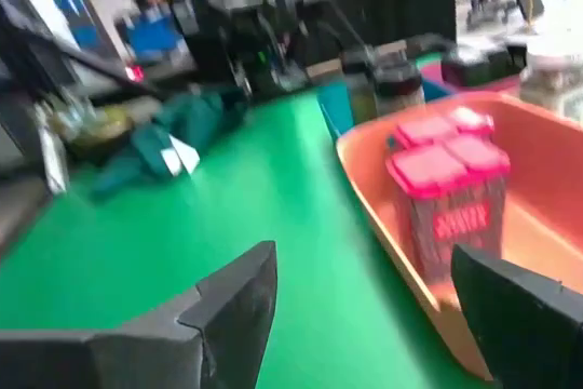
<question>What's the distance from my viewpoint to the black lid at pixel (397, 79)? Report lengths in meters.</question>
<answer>approx. 0.309 meters</answer>
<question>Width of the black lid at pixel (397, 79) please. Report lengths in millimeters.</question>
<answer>approx. 42 millimeters</answer>
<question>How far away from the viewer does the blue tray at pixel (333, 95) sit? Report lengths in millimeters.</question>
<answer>approx. 463 millimeters</answer>
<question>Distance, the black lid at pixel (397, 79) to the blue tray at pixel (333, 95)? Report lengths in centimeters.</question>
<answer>approx. 16.7 centimeters</answer>
